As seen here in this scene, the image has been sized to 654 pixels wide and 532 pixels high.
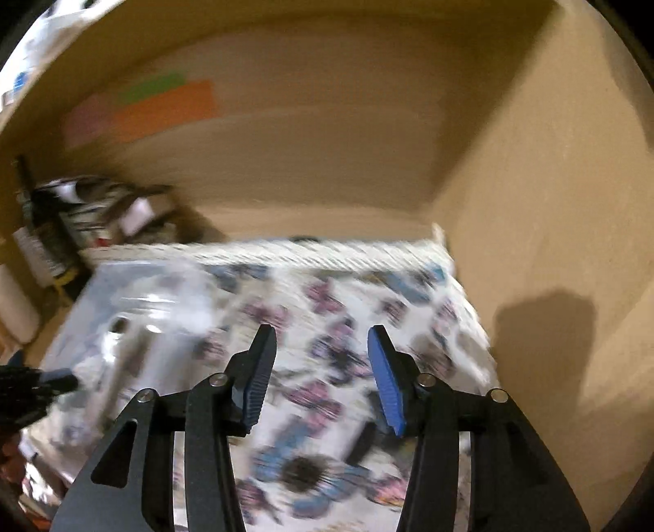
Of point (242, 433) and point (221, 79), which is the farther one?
point (221, 79)

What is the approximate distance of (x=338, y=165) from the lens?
335 mm

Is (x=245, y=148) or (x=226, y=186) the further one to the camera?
(x=226, y=186)

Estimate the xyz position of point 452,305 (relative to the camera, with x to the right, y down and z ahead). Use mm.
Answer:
(156, 39, 267)

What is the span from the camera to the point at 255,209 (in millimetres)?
386

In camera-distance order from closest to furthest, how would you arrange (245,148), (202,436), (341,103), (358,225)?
(202,436) < (341,103) < (245,148) < (358,225)

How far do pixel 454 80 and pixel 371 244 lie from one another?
0.828 feet

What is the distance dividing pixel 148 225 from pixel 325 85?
33.6 centimetres

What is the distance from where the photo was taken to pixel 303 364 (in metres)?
0.233

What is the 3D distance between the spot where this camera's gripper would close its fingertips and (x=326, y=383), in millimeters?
111

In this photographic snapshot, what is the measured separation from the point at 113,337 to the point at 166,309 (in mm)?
88

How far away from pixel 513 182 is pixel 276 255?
289 mm

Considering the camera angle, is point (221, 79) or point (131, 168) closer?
point (221, 79)

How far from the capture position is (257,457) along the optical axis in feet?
0.535

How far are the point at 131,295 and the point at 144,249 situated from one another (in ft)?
0.236

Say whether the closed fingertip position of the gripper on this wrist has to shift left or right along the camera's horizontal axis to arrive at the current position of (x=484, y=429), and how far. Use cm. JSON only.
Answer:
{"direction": "right", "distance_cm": 4.9}

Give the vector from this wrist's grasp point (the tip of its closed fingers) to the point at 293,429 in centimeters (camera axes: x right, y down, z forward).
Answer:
(-2.4, 9.7, 5.5)

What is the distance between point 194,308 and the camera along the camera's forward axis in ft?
0.929

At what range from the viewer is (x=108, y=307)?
27.7cm

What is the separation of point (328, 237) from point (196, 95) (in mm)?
310

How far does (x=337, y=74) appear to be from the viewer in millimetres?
248

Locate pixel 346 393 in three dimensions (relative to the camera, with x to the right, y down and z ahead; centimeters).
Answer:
(2.3, 10.9, 20.9)

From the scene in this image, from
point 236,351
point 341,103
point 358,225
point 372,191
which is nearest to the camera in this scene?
point 236,351

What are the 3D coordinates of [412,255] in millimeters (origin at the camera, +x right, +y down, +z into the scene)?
(123, -22, 322)

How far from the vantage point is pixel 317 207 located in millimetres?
380

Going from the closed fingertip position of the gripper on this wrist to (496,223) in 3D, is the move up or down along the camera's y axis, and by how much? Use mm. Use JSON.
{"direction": "up", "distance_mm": 81}

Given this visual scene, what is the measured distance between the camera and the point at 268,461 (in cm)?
16.1
